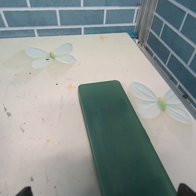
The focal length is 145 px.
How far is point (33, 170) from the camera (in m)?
0.168
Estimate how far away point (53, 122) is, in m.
0.212
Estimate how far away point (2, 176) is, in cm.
16.1
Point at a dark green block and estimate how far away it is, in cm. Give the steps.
Position in the image: (118, 141)
Edge pixels: (94, 167), (156, 152)
Size in the image = sqrt((156 - 94)^2 + (167 - 152)^2) = 64 px
Actual size ≈ 7.5 cm
Depth = focal length * actual size / size in the image = 145 * 7.5 / 64 = 17.0 cm
